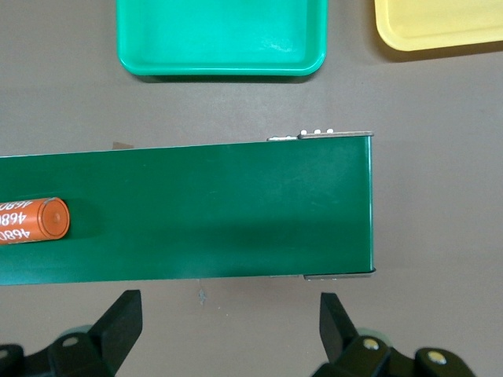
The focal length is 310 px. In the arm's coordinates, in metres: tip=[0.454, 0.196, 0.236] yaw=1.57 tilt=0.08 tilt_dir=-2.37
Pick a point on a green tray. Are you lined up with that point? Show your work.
Green tray: pixel (268, 208)
Going straight down, the gripper lands at: (250, 234)
Error right in the picture ≈ 0.020 m
Error up in the picture ≈ 0.029 m
Picture right, in the arm's axes = (cos(yaw), sin(yaw)) = (cos(1.57), sin(1.57)) = (0.001, 1.000)
Picture up, in the arm's axes = (-sin(yaw), cos(yaw)) = (-1.000, 0.001)
Move = error right × picture right + error up × picture up = 0.020 × (0.001, 1.000) + 0.029 × (-1.000, 0.001) = (-0.029, 0.020) m
Target = tip + move = (0.454, 0.196) + (-0.029, 0.020) = (0.425, 0.216) m
Length of the move = √((-0.029)² + 0.020²) = 0.035 m
Lined up (within 0.02 m)? 0.035 ≥ 0.02, so no
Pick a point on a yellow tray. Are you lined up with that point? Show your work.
Yellow tray: pixel (411, 25)
Going straight down, the gripper lands at: (250, 234)
Error right in the picture ≈ 0.198 m
Error up in the picture ≈ 0.248 m
Picture right, in the arm's axes = (cos(yaw), sin(yaw)) = (cos(1.57), sin(1.57)) = (0.001, 1.000)
Picture up, in the arm's axes = (-sin(yaw), cos(yaw)) = (-1.000, 0.001)
Move = error right × picture right + error up × picture up = 0.198 × (0.001, 1.000) + 0.248 × (-1.000, 0.001) = (-0.248, 0.198) m
Target = tip + move = (0.454, 0.196) + (-0.248, 0.198) = (0.206, 0.394) m
Length of the move = √((-0.248)² + 0.198²) = 0.317 m
Lined up (within 0.02 m)? 0.317 ≥ 0.02, so no
